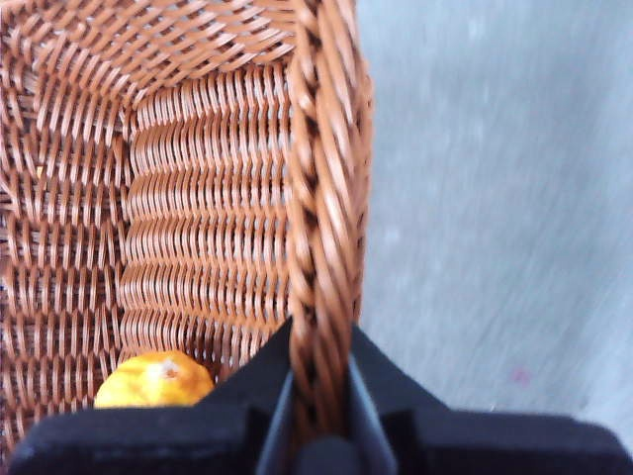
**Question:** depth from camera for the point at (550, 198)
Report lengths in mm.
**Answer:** 303 millimetres

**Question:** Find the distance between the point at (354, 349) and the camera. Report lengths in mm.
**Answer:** 104 millimetres

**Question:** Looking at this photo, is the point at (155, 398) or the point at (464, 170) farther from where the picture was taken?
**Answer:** the point at (464, 170)

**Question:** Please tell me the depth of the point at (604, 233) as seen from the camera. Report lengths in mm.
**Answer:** 288 millimetres

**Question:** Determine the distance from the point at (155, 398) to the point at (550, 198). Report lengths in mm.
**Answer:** 270 millimetres

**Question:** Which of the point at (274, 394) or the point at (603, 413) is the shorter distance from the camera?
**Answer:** the point at (274, 394)

